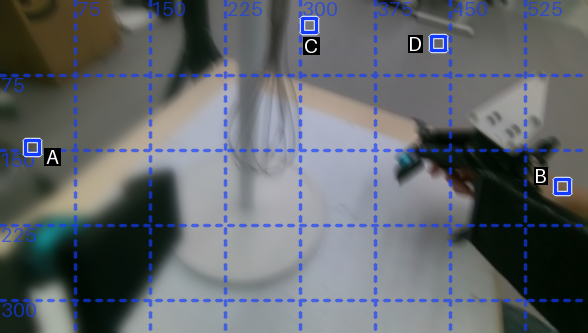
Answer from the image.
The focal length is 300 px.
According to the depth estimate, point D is 2.23 metres from the camera.
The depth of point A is 1.19 metres.
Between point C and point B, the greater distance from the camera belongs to point C.
